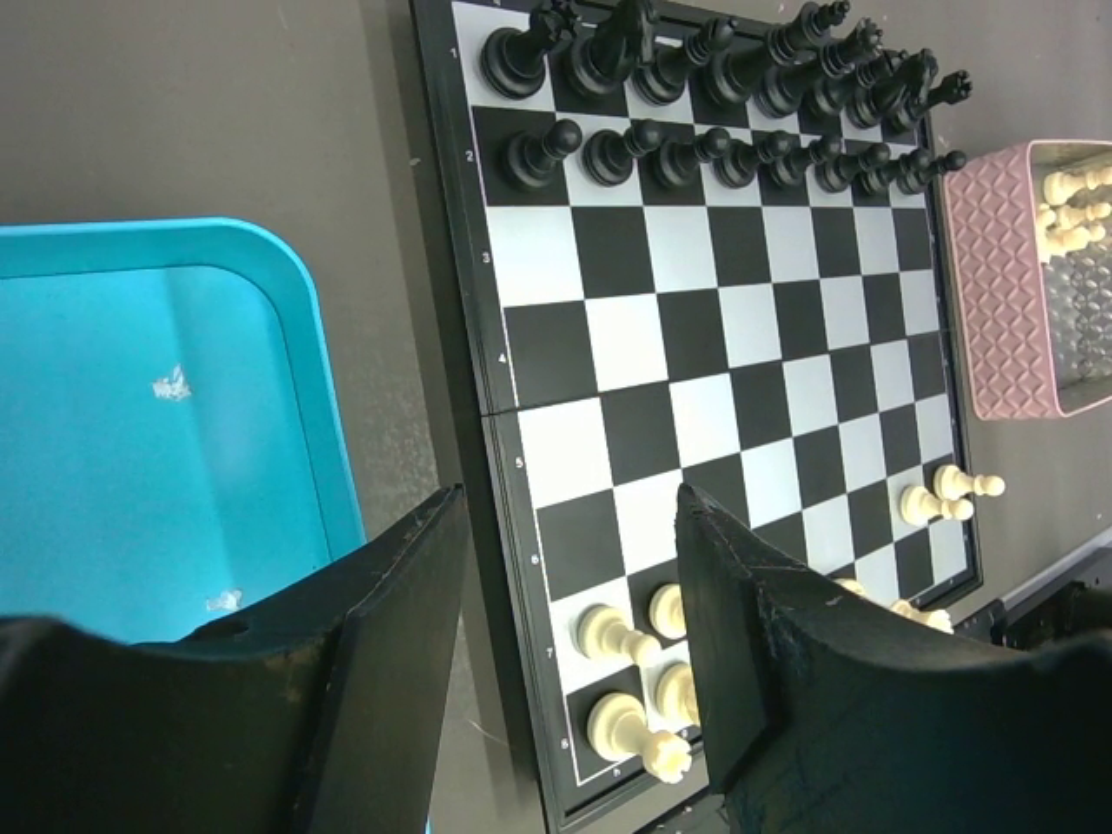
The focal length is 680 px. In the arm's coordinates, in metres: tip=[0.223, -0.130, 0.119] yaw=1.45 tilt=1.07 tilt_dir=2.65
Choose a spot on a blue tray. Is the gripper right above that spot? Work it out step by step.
Blue tray: pixel (176, 473)
Going straight down, the gripper lands at: (407, 495)
Error right in the image ≈ -0.071 m
Error up in the image ≈ 0.007 m
Image right, in the arm's axes = (cos(yaw), sin(yaw)) = (cos(1.45), sin(1.45)) = (0.121, 0.993)
Image up, in the arm's axes = (-sin(yaw), cos(yaw)) = (-0.993, 0.121)
Move = error right · image right + error up · image up = -0.071 · (0.121, 0.993) + 0.007 · (-0.993, 0.121) = (-0.016, -0.070) m
Goal = tip + move = (0.223, -0.130) + (-0.016, -0.070) = (0.207, -0.200) m
Length of the move = √((-0.016)² + (-0.070)²) = 0.072 m
Lined up (within 0.02 m)? 0.072 ≥ 0.02, so no
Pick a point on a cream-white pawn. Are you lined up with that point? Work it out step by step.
Cream-white pawn: pixel (619, 734)
Going straight down, the gripper lands at: (407, 495)
Error right in the image ≈ 0.072 m
Error up in the image ≈ -0.087 m
Image right, in the arm's axes = (cos(yaw), sin(yaw)) = (cos(1.45), sin(1.45)) = (0.121, 0.993)
Image up, in the arm's axes = (-sin(yaw), cos(yaw)) = (-0.993, 0.121)
Move = error right · image right + error up · image up = 0.072 · (0.121, 0.993) + (-0.087) · (-0.993, 0.121) = (0.095, 0.061) m
Goal = tip + move = (0.223, -0.130) + (0.095, 0.061) = (0.318, -0.069) m
Length of the move = √(0.095² + 0.061²) = 0.113 m
Lined up (within 0.02 m)? 0.113 ≥ 0.02, so no
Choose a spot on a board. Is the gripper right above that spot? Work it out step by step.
Board: pixel (742, 346)
Going straight down, the gripper lands at: (407, 495)
Error right in the image ≈ 0.145 m
Error up in the image ≈ 0.064 m
Image right, in the arm's axes = (cos(yaw), sin(yaw)) = (cos(1.45), sin(1.45)) = (0.121, 0.993)
Image up, in the arm's axes = (-sin(yaw), cos(yaw)) = (-0.993, 0.121)
Move = error right · image right + error up · image up = 0.145 · (0.121, 0.993) + 0.064 · (-0.993, 0.121) = (-0.046, 0.152) m
Goal = tip + move = (0.223, -0.130) + (-0.046, 0.152) = (0.177, 0.022) m
Length of the move = √((-0.046)² + 0.152²) = 0.159 m
Lined up (within 0.02 m)? 0.159 ≥ 0.02, so no
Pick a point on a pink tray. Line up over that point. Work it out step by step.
Pink tray: pixel (991, 198)
Going straight down, the gripper lands at: (407, 495)
Error right in the image ≈ 0.357 m
Error up in the image ≈ 0.178 m
Image right, in the arm's axes = (cos(yaw), sin(yaw)) = (cos(1.45), sin(1.45)) = (0.121, 0.993)
Image up, in the arm's axes = (-sin(yaw), cos(yaw)) = (-0.993, 0.121)
Move = error right · image right + error up · image up = 0.357 · (0.121, 0.993) + 0.178 · (-0.993, 0.121) = (-0.134, 0.376) m
Goal = tip + move = (0.223, -0.130) + (-0.134, 0.376) = (0.089, 0.246) m
Length of the move = √((-0.134)² + 0.376²) = 0.399 m
Lined up before moving (within 0.02 m)? 0.399 ≥ 0.02, so no
